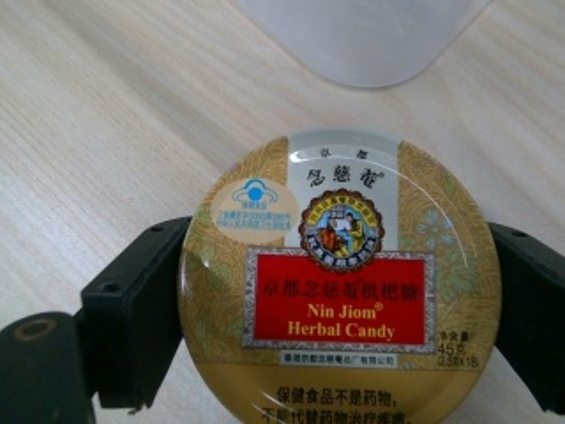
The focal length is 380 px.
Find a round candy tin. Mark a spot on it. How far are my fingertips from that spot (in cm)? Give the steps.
Where the fingertips would meet: at (322, 241), depth ≈ 11.2 cm
Round candy tin: at (341, 288), depth ≈ 7.1 cm
Forward = object depth - fingertip depth = 7.1 - 11.2 = -4.1 cm
Right of the fingertips ≈ 0.0 cm
Down from the fingertips ≈ 0.6 cm
Distance = √(forward² + right² + down²) = √((-4.1)² + 0.0² + 0.6²) = 4.1 cm
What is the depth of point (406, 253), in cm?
7.2
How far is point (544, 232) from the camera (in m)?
0.12
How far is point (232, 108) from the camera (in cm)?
12.6
